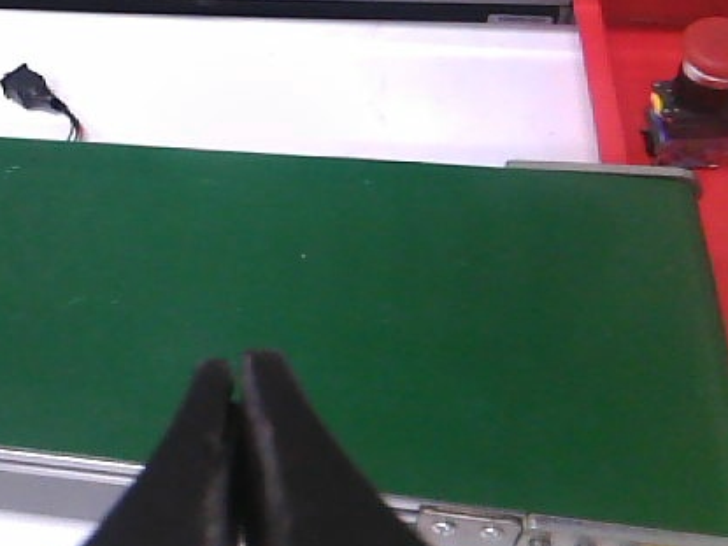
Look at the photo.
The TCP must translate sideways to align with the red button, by 22.0 centimeters to the right.
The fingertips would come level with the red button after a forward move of 28.4 centimeters.
